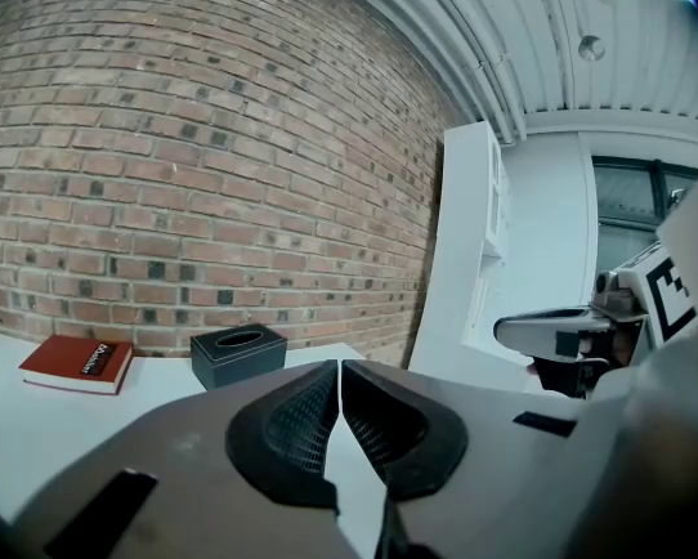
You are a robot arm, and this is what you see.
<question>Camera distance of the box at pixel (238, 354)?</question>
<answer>Roughly 34.7 cm.</answer>
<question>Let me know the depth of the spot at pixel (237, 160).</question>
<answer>Roughly 39.4 cm.</answer>
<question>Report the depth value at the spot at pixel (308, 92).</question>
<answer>Roughly 45.2 cm.</answer>
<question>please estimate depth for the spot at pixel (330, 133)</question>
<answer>Roughly 54.0 cm.</answer>
